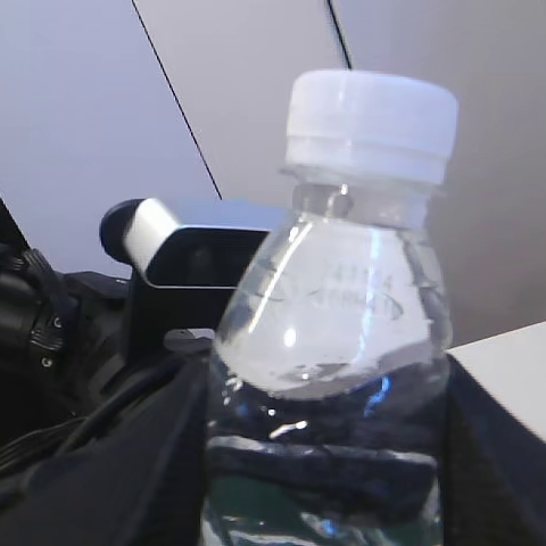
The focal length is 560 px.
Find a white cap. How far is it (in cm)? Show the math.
Position in the image: (372, 124)
Opposite edges: (289, 114), (454, 134)
Apparent span = sqrt((454 - 289)^2 + (134 - 114)^2) = 166 px
Actual span: about 3.0 cm
Depth = focal length * actual span / apparent span = 560 * 3.0 / 166 = 10.1 cm
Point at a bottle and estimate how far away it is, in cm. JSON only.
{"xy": [329, 370], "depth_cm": 9.1}
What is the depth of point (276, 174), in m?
1.271
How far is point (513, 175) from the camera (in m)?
1.233
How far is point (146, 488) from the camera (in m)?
0.074
